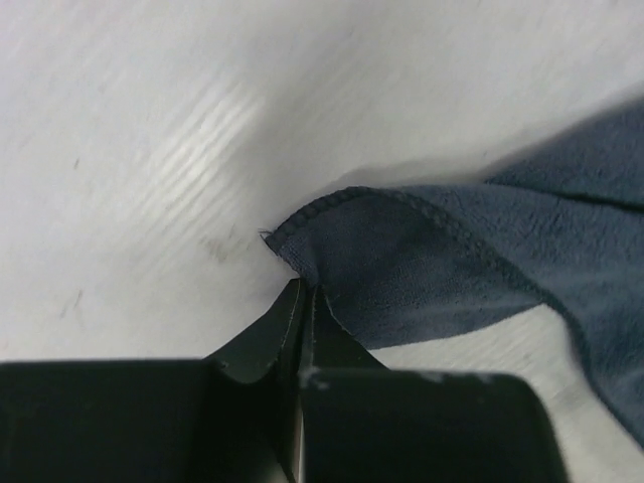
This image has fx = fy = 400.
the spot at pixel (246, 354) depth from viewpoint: 8.1cm.
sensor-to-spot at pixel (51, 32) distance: 11.6cm.
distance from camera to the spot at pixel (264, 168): 13.3cm.
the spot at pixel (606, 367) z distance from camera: 16.9cm.
